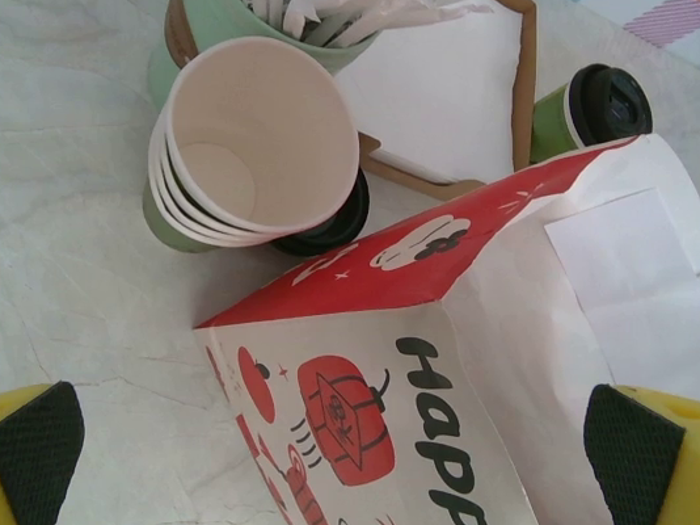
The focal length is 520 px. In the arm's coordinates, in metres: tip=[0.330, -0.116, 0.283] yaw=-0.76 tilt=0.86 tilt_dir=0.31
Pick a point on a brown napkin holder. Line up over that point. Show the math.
Brown napkin holder: pixel (442, 99)
Going straight down, the gripper lands at: (121, 379)
Offset right in the image ≈ 0.226 m
Offset up in the image ≈ 0.225 m
Image right, in the arm's axes = (cos(yaw), sin(yaw)) = (cos(-0.76), sin(-0.76)) = (0.725, -0.689)
Image up, in the arm's axes = (-sin(yaw), cos(yaw)) = (0.689, 0.725)
Move = offset right · image right + offset up · image up = 0.226 · (0.725, -0.689) + 0.225 · (0.689, 0.725) = (0.319, 0.007) m
New position = tip + move = (0.330, -0.116) + (0.319, 0.007) = (0.649, -0.109) m
Distance to move = √(0.319² + 0.007²) = 0.319 m
Lined up before the move (within 0.02 m)? 0.319 ≥ 0.02, so no
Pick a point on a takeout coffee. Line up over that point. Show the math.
Takeout coffee: pixel (590, 112)
Going straight down, the gripper lands at: (121, 379)
Offset right in the image ≈ 0.312 m
Offset up in the image ≈ 0.200 m
Image right, in the arm's axes = (cos(yaw), sin(yaw)) = (cos(-0.76), sin(-0.76)) = (0.725, -0.689)
Image up, in the arm's axes = (-sin(yaw), cos(yaw)) = (0.689, 0.725)
Move = offset right · image right + offset up · image up = 0.312 · (0.725, -0.689) + 0.200 · (0.689, 0.725) = (0.364, -0.070) m
New position = tip + move = (0.330, -0.116) + (0.364, -0.070) = (0.694, -0.186) m
Distance to move = √(0.364² + (-0.070)²) = 0.371 m
Lined up before the move (within 0.02 m)? 0.371 ≥ 0.02, so no
